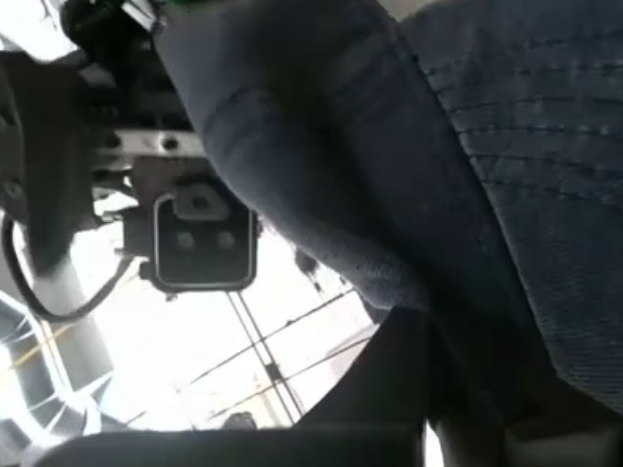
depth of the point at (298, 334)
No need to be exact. Around 3.11 m.
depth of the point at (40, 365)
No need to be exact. Around 2.61 m.
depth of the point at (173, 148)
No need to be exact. Around 0.21 m.
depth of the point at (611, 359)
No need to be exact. Around 0.11 m.
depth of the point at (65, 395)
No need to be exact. Around 2.62 m.
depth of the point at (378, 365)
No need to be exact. Around 0.07 m.
